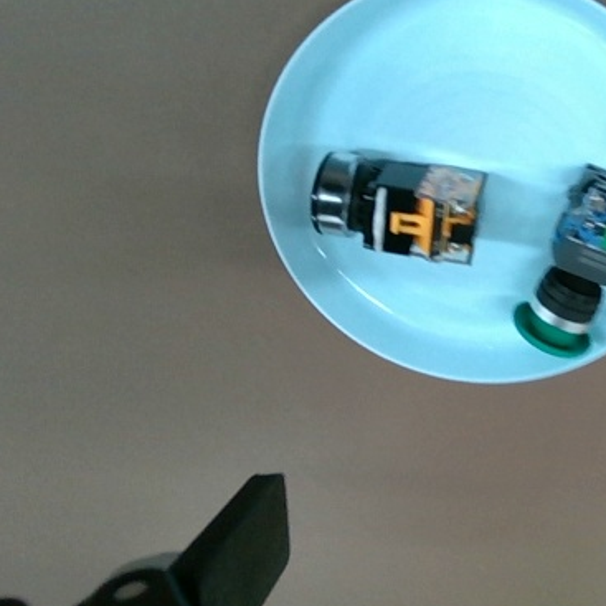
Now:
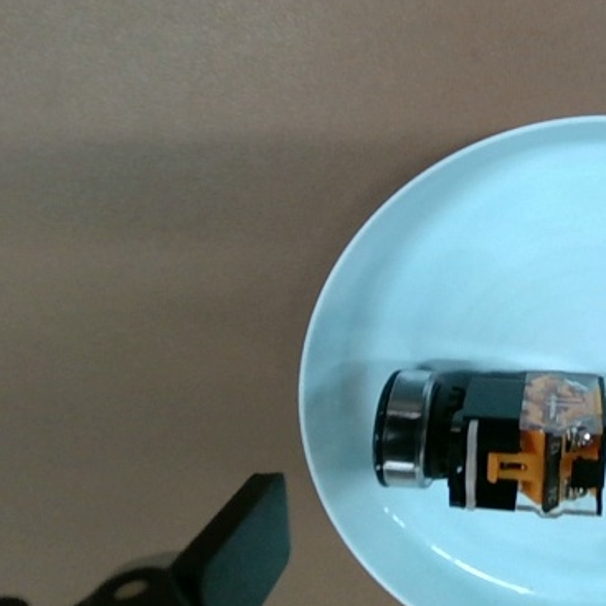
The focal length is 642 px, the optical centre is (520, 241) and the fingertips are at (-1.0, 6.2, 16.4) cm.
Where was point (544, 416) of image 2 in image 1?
[434, 191]
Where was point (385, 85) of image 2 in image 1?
out of view
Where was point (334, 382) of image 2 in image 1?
[286, 157]
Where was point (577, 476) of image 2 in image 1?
[455, 235]
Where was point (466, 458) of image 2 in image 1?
[374, 213]
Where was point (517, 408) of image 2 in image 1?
[416, 184]
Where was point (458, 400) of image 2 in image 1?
[374, 175]
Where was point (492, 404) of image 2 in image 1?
[398, 179]
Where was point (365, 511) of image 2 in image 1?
[304, 250]
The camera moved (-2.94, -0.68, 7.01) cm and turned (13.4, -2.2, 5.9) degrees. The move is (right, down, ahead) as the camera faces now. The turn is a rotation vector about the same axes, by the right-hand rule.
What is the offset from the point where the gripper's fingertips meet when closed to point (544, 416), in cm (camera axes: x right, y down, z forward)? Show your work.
In image 1: (434, 191)
Lens distortion: small
With the camera's turn undone = (434, 191) rotated by (-13.4, 2.2, -5.9) degrees = (461, 350)
Shift in x = 461 - 544 = -83 px
Pixels from centre = 461 - 520 = -59 px
Depth = (focal length · move right - pixels from centre · move ahead) / shift = (642 · (-2.94) - (-59) · 7.01) / (-83) = (-1887.48 - (-413.59)) / (-83) = -1473.89 / (-83) = 17.8 cm
Right of the camera = (x - centre x) · depth / focal length = (544 - 520) · 17.8 / 642 = 0.7 cm
Down from the camera = (y - centre y) · depth / focal length = (416 - 241) · 17.8 / 642 = 4.9 cm
Offset = (right, down, depth) - fingertips = (0.7, 4.9, 17.8) - (-1.0, 6.2, 16.4) = (1.7, -1.3, 1.4) cm
If I closed now, would that point be between the fingertips? maybe
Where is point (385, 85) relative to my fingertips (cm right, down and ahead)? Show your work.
In image 1: out of view, so can't triangulate
Depth by eye ≈ 19.2 cm
Right of the camera = (x - centre x) · depth / focal length = (385 - 520) · 19.2 / 642 = -4.0 cm
Down from the camera = (y - centre y) · depth / focal length = (85 - 241) · 19.2 / 642 = -4.7 cm
Offset = (right, down, depth) - fingertips = (-4.0, -4.7, 19.2) - (-1.0, 6.2, 16.4) = (-3.0, -10.9, 2.8) cm
If I closed now, would that point be between the fingertips? no
